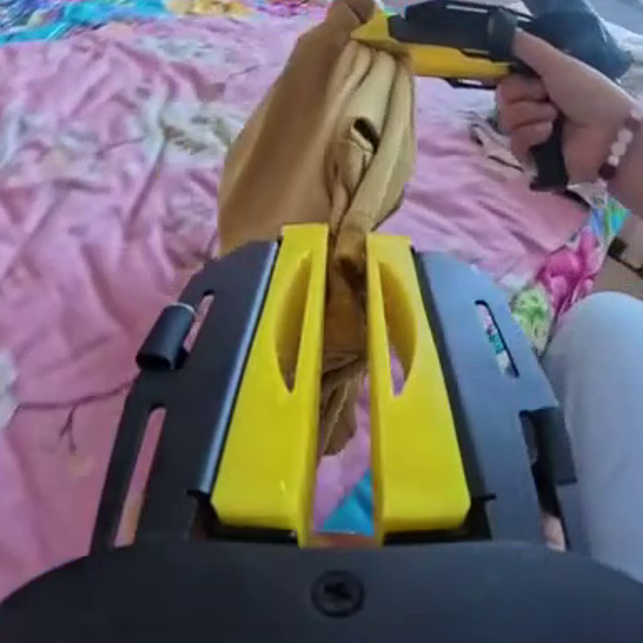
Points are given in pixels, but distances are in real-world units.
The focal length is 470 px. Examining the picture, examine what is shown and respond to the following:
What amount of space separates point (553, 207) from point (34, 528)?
0.791m

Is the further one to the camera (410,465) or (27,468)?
(27,468)

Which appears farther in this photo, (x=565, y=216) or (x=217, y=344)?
(x=565, y=216)

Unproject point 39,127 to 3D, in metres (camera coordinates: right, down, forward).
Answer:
(-0.391, -0.244, 0.538)

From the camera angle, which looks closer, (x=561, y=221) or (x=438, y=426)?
(x=438, y=426)

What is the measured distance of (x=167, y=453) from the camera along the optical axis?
7.4cm

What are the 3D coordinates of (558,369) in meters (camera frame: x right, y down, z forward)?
(0.284, 0.067, 0.528)

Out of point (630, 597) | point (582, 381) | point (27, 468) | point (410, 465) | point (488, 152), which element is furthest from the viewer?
point (488, 152)

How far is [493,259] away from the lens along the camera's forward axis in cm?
57.6

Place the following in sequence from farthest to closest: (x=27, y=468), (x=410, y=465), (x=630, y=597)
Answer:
(x=27, y=468)
(x=410, y=465)
(x=630, y=597)

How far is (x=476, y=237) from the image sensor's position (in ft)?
1.952

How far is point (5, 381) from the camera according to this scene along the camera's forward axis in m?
0.327

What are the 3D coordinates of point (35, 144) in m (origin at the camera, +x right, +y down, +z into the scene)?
(-0.377, -0.211, 0.519)

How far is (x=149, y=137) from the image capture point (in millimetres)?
587

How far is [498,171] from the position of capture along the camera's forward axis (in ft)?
2.407

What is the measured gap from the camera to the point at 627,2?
4.157 ft

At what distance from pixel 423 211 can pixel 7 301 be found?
49.9cm

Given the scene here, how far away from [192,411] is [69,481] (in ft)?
0.956

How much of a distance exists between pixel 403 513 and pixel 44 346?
37.7 centimetres

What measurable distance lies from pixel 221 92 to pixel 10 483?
2.110 ft

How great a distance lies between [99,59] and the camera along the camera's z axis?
2.228 ft

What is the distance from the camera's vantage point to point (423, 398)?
3.16 inches

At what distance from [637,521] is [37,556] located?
45.5 cm
